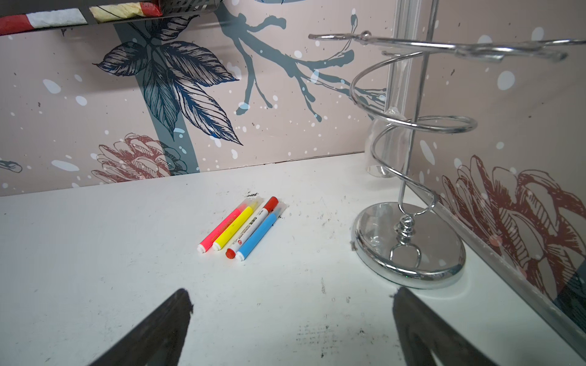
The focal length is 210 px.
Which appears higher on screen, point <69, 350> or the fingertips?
the fingertips
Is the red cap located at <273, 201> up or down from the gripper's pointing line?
down
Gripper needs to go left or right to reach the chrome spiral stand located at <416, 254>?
right
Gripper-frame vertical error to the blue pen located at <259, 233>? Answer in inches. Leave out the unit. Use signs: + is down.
5.4
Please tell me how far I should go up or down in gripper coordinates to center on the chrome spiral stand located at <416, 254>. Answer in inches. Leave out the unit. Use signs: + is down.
4.5
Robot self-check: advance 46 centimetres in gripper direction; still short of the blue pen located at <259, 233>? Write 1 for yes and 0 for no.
0
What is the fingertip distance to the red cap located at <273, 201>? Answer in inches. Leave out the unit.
12.6
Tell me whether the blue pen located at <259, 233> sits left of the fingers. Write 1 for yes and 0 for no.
1
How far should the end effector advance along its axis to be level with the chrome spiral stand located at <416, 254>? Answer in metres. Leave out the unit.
0.142
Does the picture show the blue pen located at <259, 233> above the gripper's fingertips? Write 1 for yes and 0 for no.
1
